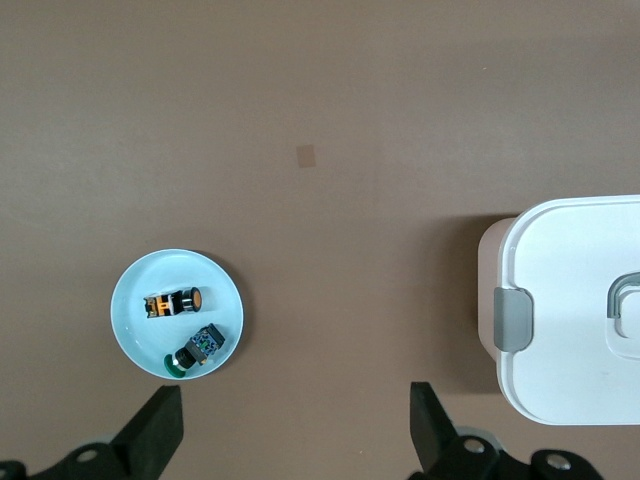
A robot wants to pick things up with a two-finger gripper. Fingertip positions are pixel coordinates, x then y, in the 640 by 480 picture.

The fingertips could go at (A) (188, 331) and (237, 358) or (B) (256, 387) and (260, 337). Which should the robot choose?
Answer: A

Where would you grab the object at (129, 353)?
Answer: [[190, 328], [222, 371]]

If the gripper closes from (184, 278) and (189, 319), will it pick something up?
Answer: Yes

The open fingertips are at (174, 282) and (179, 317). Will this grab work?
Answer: Yes

